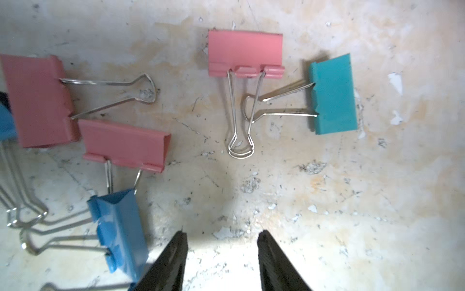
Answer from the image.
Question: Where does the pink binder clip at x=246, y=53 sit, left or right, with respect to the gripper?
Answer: Right.

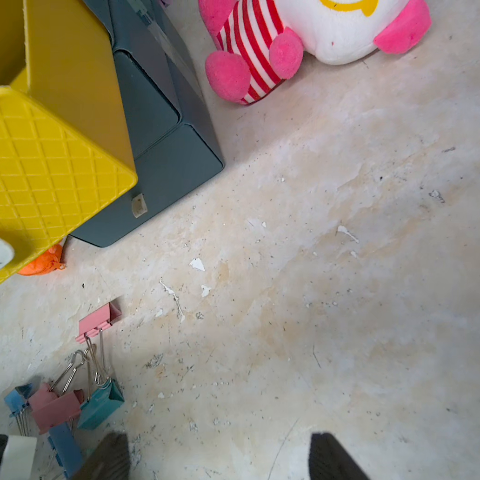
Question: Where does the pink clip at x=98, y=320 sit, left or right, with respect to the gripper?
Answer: Left.

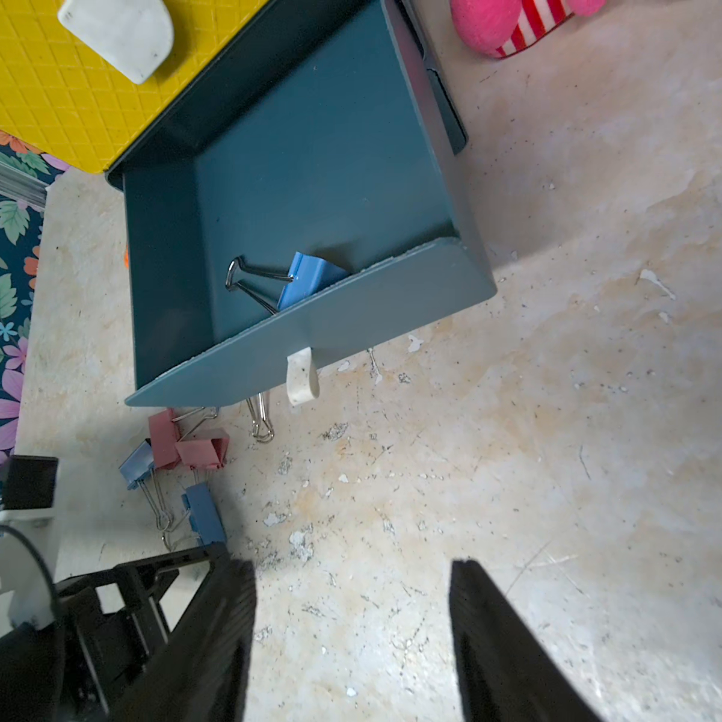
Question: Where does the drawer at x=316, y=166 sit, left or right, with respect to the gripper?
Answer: Left.

